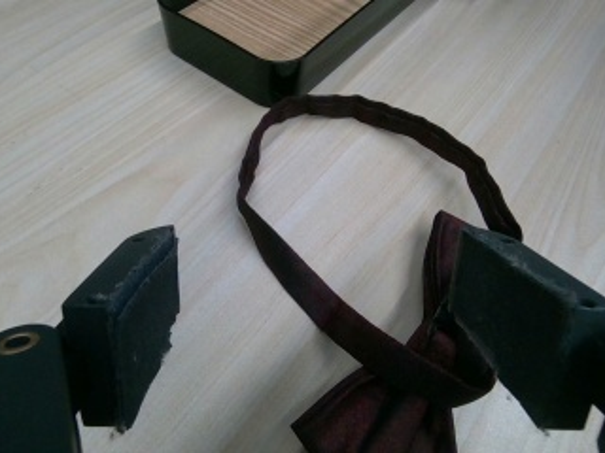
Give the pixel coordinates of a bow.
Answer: (x=380, y=387)
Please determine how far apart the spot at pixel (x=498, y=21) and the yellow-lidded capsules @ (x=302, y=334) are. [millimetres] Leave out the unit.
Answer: Yellow-lidded capsules not visible
